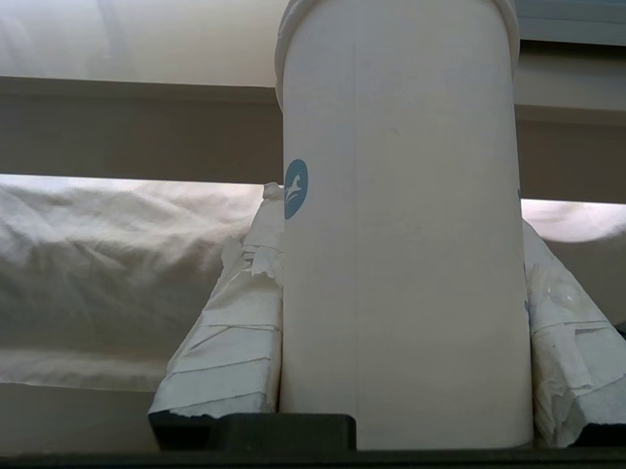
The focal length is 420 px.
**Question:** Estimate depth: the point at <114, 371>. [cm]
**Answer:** 72.8 centimetres

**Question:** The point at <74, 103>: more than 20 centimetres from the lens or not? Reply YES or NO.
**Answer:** YES

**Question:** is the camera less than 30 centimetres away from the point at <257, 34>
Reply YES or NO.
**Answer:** NO

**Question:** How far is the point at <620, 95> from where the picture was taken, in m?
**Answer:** 0.354 metres

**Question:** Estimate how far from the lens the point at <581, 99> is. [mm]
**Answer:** 345 millimetres

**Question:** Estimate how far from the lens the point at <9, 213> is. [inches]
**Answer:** 29.1 inches

